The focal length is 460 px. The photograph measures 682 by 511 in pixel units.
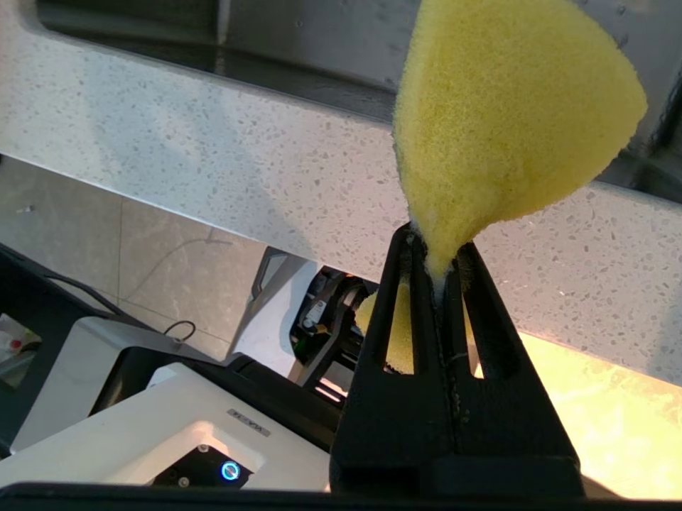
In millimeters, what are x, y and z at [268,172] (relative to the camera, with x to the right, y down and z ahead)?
(-49, -57, 320)

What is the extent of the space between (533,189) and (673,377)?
0.24 m

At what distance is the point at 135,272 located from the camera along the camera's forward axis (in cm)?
155.1

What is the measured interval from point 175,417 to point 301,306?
2.452 ft

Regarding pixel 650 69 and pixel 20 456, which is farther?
pixel 650 69

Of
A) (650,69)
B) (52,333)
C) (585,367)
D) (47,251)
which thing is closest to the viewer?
(650,69)

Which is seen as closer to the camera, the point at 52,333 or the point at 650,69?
the point at 650,69

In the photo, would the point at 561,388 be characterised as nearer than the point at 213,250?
Yes

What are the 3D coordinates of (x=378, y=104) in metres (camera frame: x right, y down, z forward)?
(0.030, -0.120, 0.362)

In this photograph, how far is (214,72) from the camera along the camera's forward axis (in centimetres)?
33.8

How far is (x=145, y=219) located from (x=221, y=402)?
4.003 ft

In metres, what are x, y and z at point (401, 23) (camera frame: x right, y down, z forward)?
(0.063, -0.243, 0.472)

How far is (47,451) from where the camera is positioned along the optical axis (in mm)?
283

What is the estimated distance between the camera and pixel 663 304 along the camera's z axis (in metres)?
0.25

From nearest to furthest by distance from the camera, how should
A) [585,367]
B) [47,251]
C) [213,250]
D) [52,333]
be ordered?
[52,333]
[585,367]
[213,250]
[47,251]

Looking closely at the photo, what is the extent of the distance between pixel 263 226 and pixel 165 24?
27.5cm

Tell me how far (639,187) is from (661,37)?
238 millimetres

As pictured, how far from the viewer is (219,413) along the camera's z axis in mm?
400

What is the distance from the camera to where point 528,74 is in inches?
3.81

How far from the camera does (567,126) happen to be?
0.10m

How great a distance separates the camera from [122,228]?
1.54 metres

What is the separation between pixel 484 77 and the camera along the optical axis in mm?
99
